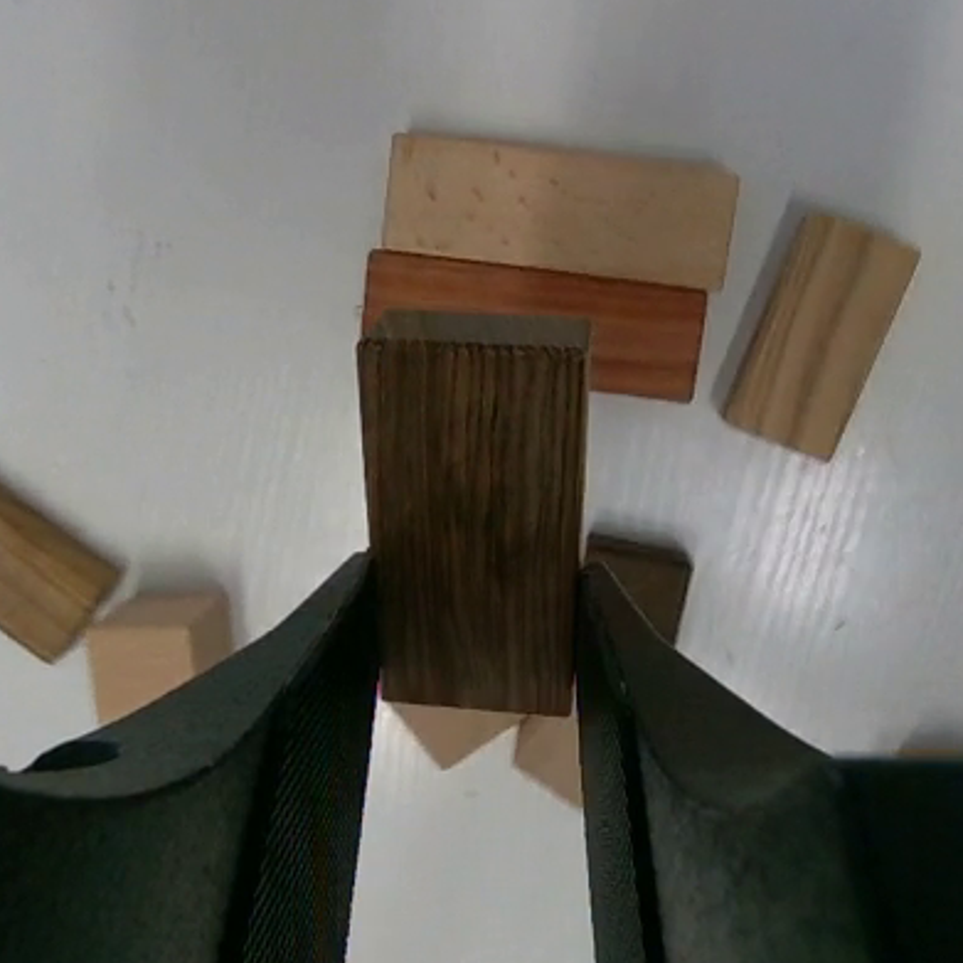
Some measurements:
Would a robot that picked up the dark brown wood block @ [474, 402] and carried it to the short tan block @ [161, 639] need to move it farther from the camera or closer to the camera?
Farther.
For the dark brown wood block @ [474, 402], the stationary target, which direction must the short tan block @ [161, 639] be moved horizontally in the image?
Right.
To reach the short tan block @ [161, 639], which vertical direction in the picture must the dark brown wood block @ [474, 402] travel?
Down.
